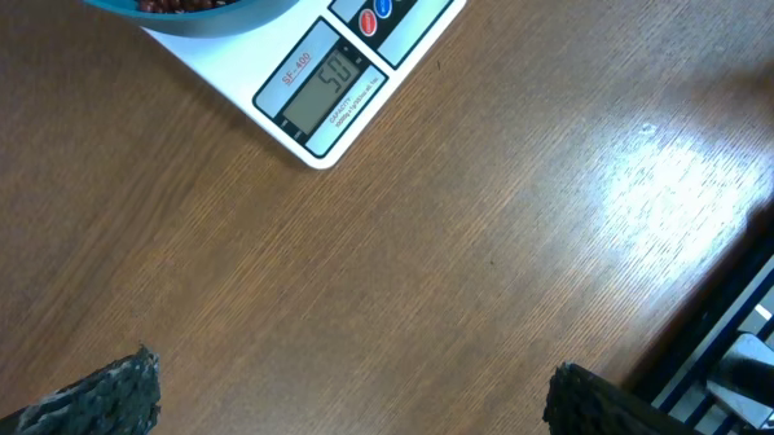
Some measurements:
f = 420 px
the bowl at x=192, y=21 separation from fingertips ... 17.3 cm
the scale at x=309, y=70 separation from fingertips ... 21.1 cm
